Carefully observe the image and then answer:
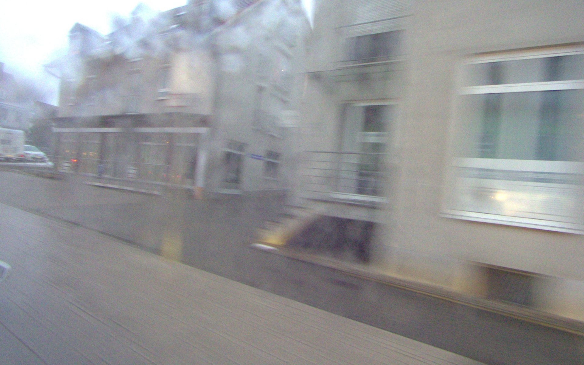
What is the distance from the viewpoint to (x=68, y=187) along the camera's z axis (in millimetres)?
13777

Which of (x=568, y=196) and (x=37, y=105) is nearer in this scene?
(x=568, y=196)

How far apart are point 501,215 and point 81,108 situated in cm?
2181

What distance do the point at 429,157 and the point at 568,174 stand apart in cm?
176

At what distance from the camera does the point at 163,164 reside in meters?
14.7

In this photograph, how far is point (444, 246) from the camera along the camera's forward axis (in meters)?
4.75

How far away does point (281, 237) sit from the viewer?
6703mm

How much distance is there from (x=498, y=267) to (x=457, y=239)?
26.8 inches

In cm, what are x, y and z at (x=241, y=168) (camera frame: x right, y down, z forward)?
(-273, -113, 1577)

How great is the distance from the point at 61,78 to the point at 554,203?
25504 mm

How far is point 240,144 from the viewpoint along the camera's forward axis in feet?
50.1

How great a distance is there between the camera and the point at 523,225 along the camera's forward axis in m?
4.27

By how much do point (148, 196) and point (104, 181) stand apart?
3.15 m

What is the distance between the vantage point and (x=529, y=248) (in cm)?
423

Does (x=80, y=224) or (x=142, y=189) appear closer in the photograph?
(x=80, y=224)

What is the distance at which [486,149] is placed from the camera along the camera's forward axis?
478cm

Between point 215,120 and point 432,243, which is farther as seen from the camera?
point 215,120

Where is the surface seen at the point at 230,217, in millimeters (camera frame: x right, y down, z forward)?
(-1958, 790, 9343)

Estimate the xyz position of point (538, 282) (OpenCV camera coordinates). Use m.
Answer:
(3.50, 1.26, 4.29)

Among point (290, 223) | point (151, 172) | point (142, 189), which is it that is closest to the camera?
point (290, 223)

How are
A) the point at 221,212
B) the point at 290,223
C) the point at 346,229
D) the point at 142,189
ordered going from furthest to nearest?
the point at 142,189
the point at 221,212
the point at 346,229
the point at 290,223

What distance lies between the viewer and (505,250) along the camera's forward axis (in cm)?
437

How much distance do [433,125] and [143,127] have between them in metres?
14.5
